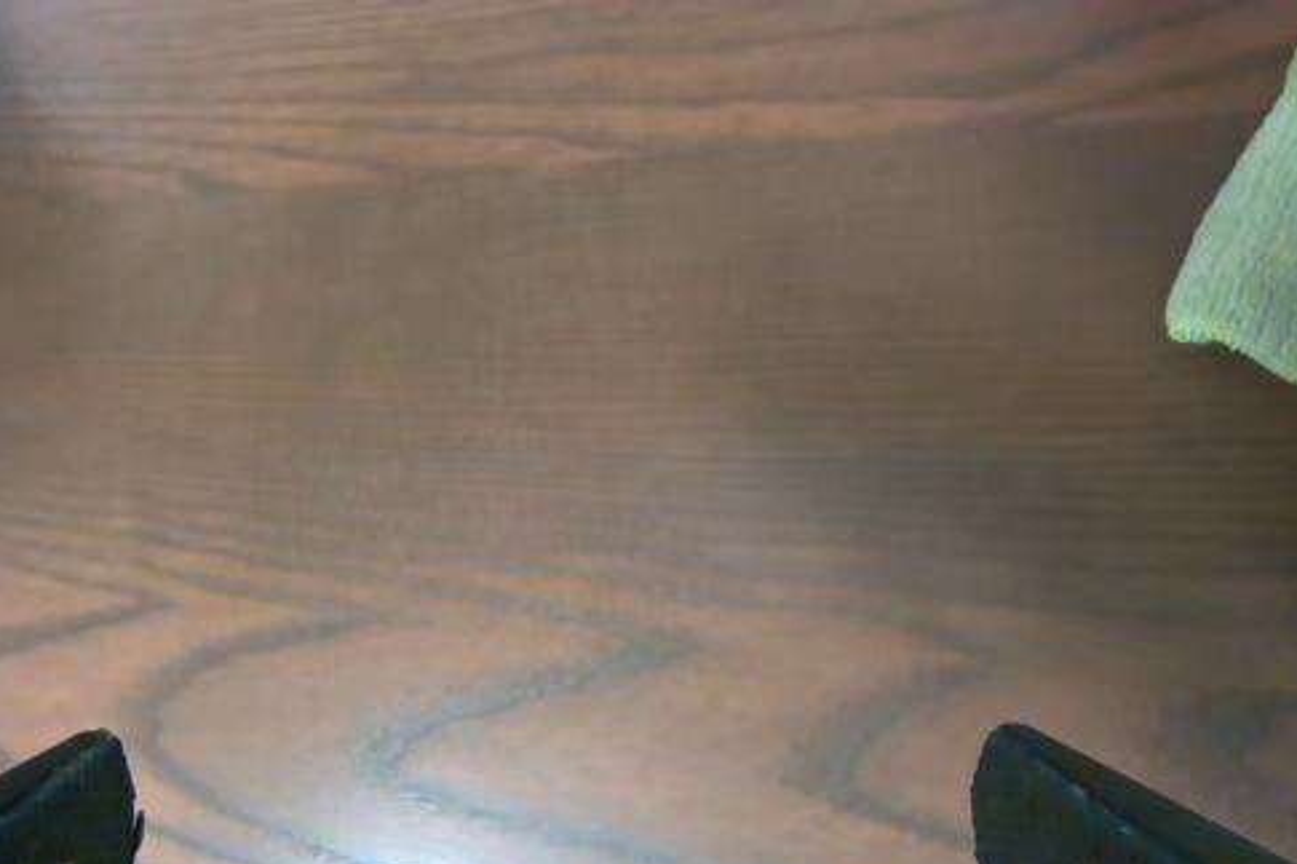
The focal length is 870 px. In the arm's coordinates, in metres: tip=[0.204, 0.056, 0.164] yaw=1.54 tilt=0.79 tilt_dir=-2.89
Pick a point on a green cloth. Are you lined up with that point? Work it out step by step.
Green cloth: pixel (1287, 290)
Going straight down, the gripper lands at: (705, 782)
Offset right in the picture ≈ 0.168 m
Offset up in the picture ≈ 0.129 m
Picture right, in the arm's axes = (cos(yaw), sin(yaw)) = (cos(1.54), sin(1.54)) = (0.031, 1.000)
Picture up, in the arm's axes = (-sin(yaw), cos(yaw)) = (-1.000, 0.031)
Move = offset right * picture right + offset up * picture up = 0.168 * (0.031, 1.000) + 0.129 * (-1.000, 0.031) = (-0.124, 0.172) m
New position = tip + move = (0.204, 0.056) + (-0.124, 0.172) = (0.080, 0.228) m
Length of the move = sqrt((-0.124)^2 + 0.172^2) = 0.212 m
Lined up (within 0.02 m)? 0.212 >= 0.02, so no
